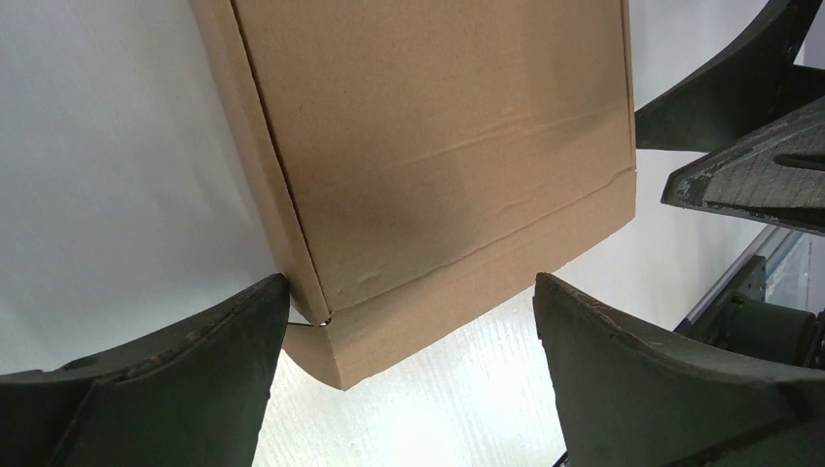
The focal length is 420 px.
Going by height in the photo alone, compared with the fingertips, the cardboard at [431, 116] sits higher.
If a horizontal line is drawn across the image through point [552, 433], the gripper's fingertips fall above it.
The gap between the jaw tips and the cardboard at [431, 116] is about 6.4 cm.
